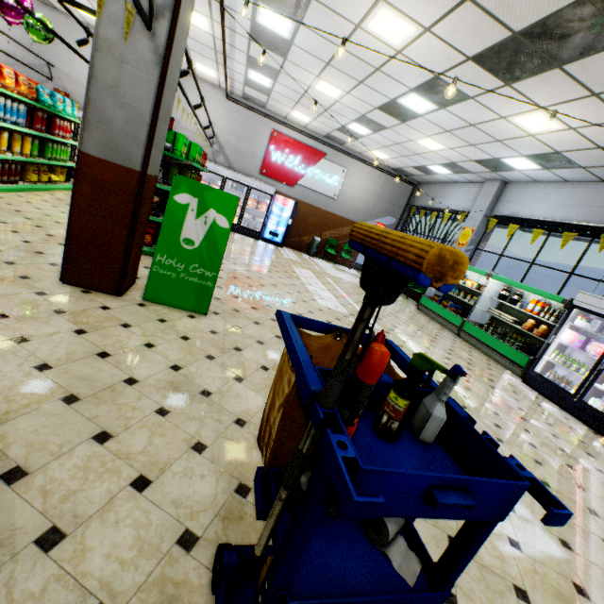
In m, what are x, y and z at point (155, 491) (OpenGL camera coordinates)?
(-0.87, -1.12, -1.79)

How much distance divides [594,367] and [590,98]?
15.4ft

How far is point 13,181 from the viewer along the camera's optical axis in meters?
6.60

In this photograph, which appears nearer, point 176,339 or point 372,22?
point 176,339

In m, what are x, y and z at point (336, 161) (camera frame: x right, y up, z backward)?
(1.55, 6.29, -13.55)

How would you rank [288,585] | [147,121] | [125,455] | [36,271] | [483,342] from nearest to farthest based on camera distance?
[288,585] < [125,455] < [147,121] < [36,271] < [483,342]

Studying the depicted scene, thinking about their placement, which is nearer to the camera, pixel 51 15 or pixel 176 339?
pixel 176 339

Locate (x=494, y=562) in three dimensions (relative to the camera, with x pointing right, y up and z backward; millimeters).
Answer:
(1377, -1865, -2166)

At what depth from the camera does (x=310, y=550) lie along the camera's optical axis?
1.14 m

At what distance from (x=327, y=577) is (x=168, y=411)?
68.8 inches

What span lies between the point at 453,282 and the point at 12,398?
273cm

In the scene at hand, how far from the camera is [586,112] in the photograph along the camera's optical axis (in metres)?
5.21

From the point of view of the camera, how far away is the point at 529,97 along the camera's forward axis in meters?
5.38

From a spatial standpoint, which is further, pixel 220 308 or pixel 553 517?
pixel 220 308

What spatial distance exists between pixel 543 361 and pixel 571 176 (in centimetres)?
495

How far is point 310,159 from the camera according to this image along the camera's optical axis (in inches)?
521

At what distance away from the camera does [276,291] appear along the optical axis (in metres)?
6.73

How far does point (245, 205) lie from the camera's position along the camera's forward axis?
12492 millimetres

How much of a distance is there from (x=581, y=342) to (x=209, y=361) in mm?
7375

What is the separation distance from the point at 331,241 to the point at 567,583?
529 inches

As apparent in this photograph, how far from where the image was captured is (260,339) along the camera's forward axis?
4.19 m

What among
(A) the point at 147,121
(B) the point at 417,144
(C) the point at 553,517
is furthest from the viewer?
(B) the point at 417,144

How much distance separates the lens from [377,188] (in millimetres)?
14352
